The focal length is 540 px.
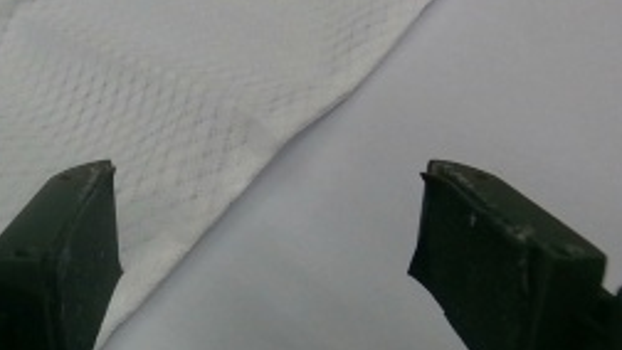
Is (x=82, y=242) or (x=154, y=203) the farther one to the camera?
(x=154, y=203)

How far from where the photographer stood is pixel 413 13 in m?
0.231

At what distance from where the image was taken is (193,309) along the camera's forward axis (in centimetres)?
15.2

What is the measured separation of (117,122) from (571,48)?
0.177 metres

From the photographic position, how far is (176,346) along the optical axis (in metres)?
0.145

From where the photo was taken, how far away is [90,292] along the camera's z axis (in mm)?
77

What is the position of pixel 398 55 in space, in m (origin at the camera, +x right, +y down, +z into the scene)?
(0.033, -0.047, 0.217)

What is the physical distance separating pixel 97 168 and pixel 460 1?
0.631ft

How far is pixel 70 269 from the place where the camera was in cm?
6.9

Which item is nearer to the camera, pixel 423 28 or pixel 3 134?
pixel 3 134

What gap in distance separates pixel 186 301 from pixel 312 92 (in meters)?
0.091

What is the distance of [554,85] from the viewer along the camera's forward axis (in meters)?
0.212

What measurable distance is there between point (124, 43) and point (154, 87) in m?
0.029

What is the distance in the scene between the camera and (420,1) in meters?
0.235

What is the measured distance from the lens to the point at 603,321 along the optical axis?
7.5 cm

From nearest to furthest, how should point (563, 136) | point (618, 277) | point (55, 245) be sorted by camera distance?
point (55, 245) → point (618, 277) → point (563, 136)

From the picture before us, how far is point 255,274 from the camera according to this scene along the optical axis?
0.522 ft

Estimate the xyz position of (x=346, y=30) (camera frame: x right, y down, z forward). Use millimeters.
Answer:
(14, -59, 223)

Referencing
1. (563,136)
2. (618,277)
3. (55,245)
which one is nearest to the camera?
(55,245)

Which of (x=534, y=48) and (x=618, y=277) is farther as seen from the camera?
(x=534, y=48)

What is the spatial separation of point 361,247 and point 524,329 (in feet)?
0.300

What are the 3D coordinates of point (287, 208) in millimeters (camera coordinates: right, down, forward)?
(-8, 11, 172)

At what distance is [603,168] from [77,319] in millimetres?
176
